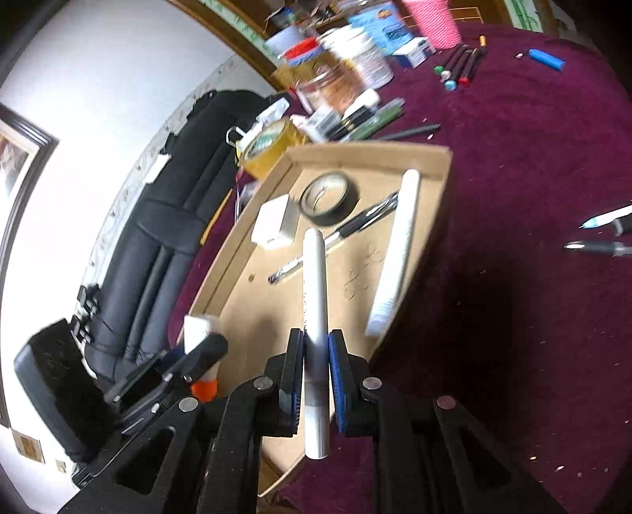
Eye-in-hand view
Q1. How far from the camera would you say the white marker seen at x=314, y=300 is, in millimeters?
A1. 123

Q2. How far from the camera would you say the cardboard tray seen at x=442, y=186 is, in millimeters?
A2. 140

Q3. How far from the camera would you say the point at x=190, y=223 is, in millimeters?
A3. 1053

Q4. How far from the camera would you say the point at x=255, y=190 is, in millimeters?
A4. 361

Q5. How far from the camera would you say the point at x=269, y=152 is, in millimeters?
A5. 309

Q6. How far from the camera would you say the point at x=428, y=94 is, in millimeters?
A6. 238

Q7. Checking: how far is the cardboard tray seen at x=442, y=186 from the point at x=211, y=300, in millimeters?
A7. 267

